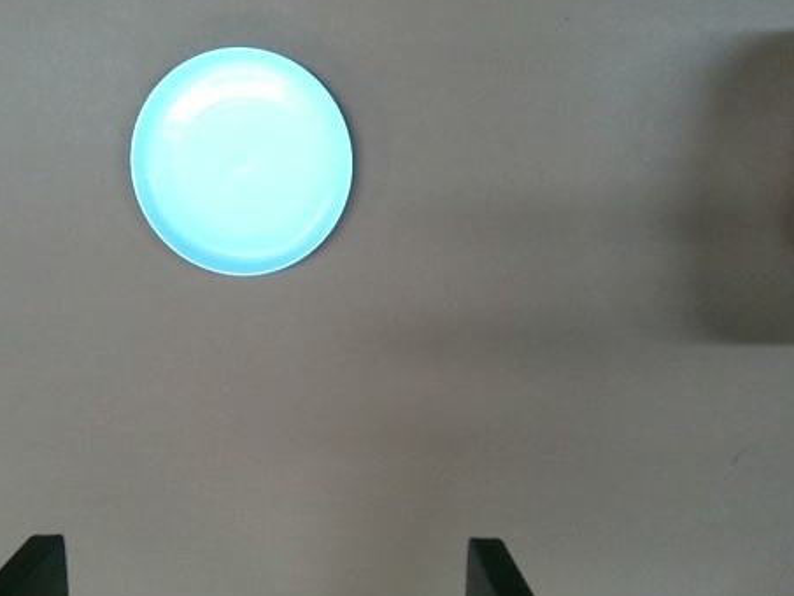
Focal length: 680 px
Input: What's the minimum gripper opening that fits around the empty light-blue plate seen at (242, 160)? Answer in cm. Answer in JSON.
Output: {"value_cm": 18.5}
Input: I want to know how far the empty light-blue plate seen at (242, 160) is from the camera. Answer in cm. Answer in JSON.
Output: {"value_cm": 57.2}
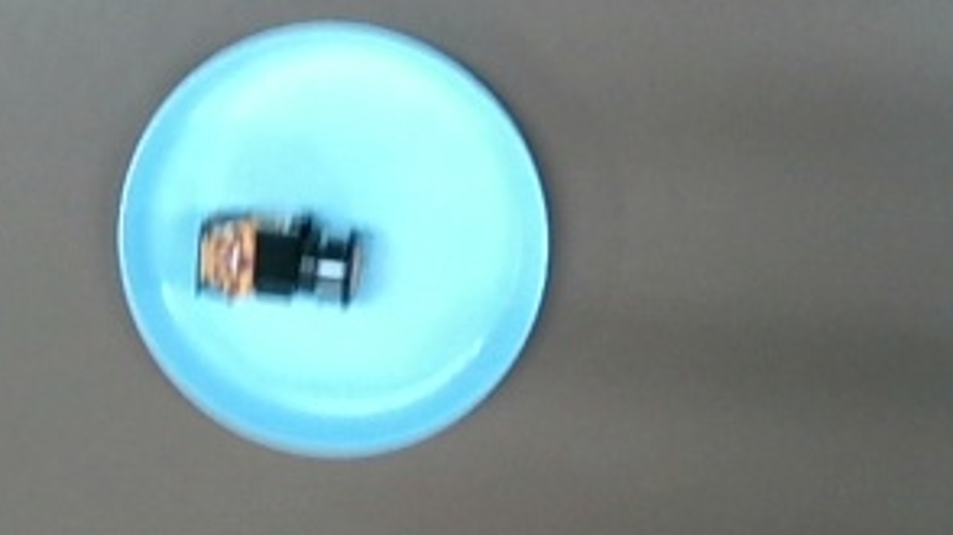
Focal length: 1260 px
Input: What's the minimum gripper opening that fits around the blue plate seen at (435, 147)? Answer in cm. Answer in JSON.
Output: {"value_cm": 18.6}
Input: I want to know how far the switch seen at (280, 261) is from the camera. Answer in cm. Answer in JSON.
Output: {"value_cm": 53.0}
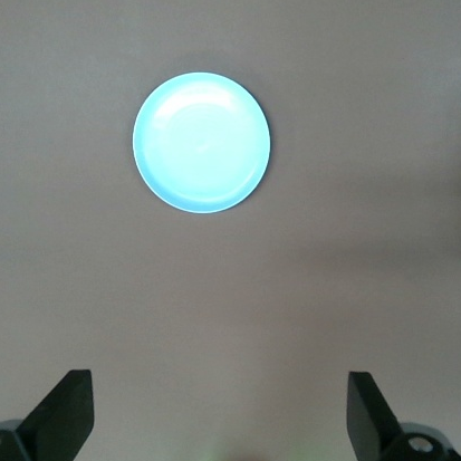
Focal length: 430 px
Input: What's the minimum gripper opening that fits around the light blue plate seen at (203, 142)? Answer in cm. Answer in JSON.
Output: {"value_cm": 18.5}
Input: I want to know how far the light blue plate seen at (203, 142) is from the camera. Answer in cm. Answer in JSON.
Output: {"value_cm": 58.9}
